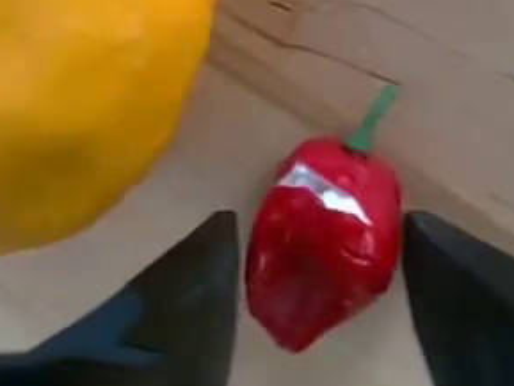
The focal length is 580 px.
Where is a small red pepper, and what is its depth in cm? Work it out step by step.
Pixel: (324, 258)
Endpoints: (255, 218), (402, 218)
Size in pixels = 402 - 255 = 147 px
True size ≈ 2.5 cm
Depth = focal length · true size / size in pixels = 580 · 2.5 / 147 = 9.9 cm
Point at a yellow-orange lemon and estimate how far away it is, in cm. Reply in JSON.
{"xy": [11, 18], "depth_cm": 6.7}
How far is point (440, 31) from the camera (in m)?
0.100
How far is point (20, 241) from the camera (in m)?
0.085
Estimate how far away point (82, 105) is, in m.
0.072
